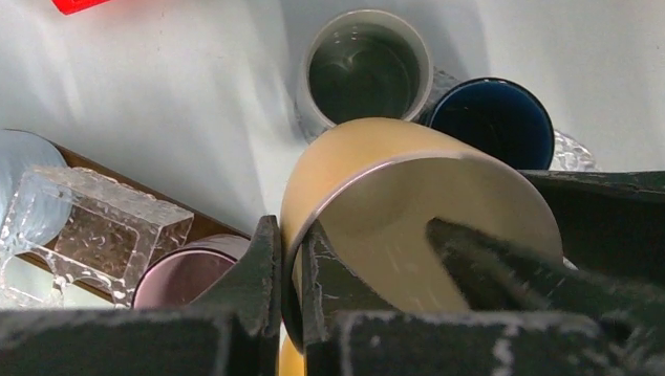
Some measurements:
Between pixel (451, 34) and pixel (31, 235), the one closer to the camera is pixel (31, 235).
The camera is separated from pixel (116, 291) by 29 cm.
Between pixel (603, 245) and pixel (484, 40), the one closer to the camera is pixel (603, 245).
Pixel (586, 48) sits 40 cm from the camera.
The z-distance from the camera to pixel (172, 111) is 39 cm.
